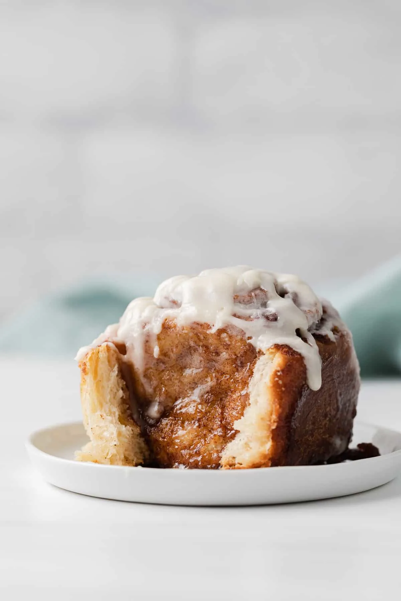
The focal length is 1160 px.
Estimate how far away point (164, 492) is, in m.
0.34
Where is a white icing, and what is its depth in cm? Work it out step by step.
Location: (228, 311)
Endpoints: (79, 352), (337, 314)
Span in pixels = sqrt((337 - 79)^2 + (352 - 314)^2) = 261 px
Actual span: about 8.5 cm
Distance = focal length * actual span / span in pixels = 1160 * 8.5 / 261 = 37.8 cm
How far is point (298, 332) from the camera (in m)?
0.38
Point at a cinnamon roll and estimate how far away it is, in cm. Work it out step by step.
Location: (221, 377)
Endpoints: (81, 393), (355, 360)
Span in pixels = sqrt((355 - 81)^2 + (393 - 360)^2) = 276 px
Actual span: about 9.0 cm
Distance = focal length * actual span / span in pixels = 1160 * 9.0 / 276 = 37.8 cm
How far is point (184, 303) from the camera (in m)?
0.38
